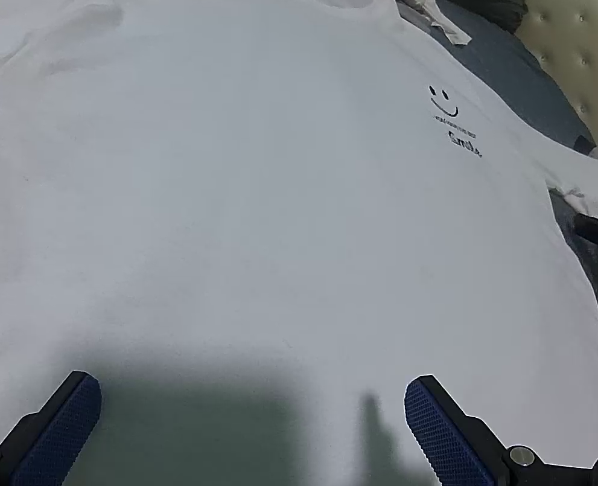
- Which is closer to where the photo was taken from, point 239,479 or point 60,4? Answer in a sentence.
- It's point 239,479.
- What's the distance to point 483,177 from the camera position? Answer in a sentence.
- The depth is 28.7 cm.
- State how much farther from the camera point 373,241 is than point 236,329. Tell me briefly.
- 5.5 cm farther.
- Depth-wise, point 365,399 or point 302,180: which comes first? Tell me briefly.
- Should be point 365,399.
